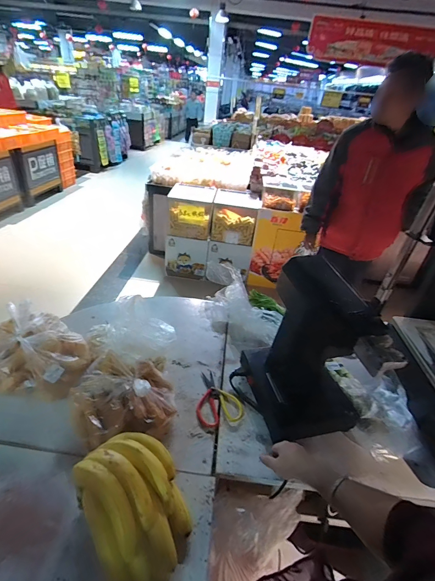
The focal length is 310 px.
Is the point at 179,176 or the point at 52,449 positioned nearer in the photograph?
the point at 52,449

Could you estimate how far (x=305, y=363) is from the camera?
2.447ft

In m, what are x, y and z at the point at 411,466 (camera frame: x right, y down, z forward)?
(0.433, 0.392, 0.692)

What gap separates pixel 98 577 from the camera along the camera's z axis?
490mm

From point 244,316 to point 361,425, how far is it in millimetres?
462

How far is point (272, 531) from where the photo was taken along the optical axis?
66.9 cm

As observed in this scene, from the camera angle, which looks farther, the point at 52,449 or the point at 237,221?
the point at 237,221

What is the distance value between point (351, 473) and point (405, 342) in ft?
1.276

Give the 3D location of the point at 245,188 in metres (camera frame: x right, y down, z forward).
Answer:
(0.245, -0.902, 2.725)

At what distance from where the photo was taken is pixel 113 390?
2.355 feet

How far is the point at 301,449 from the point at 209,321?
0.556 meters

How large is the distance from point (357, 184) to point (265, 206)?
112.9 centimetres

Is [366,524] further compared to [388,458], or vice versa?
[388,458]

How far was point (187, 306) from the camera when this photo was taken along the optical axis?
3.724 ft

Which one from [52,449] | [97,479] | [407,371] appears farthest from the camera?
[407,371]

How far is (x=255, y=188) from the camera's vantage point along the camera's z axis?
2686mm

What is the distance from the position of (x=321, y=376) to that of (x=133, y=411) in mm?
450

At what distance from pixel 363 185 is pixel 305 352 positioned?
1.132m

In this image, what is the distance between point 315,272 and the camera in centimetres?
67.6

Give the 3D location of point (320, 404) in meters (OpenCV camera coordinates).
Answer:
(0.243, 0.269, 0.733)

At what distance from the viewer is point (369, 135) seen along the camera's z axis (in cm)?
131.7

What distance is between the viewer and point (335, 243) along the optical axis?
1935 millimetres

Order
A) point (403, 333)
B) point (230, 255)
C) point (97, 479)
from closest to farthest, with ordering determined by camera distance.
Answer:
1. point (97, 479)
2. point (403, 333)
3. point (230, 255)
